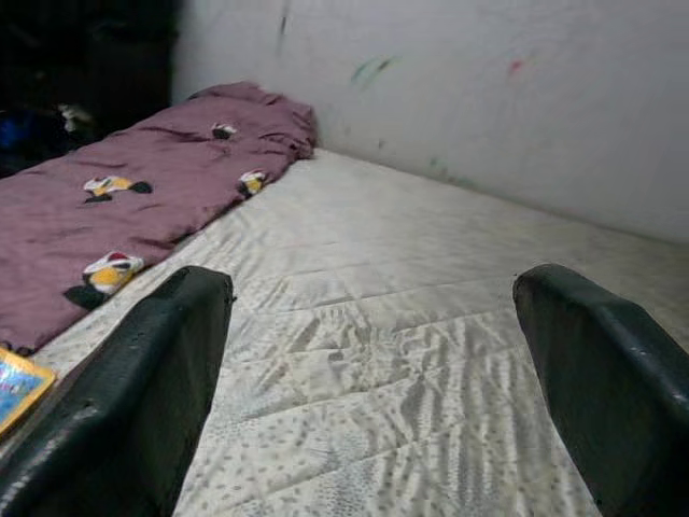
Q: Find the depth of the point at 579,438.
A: 79 mm.
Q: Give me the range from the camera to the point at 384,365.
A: 654 mm.
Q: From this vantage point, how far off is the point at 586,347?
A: 76 mm.
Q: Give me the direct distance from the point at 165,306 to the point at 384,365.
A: 607 mm.
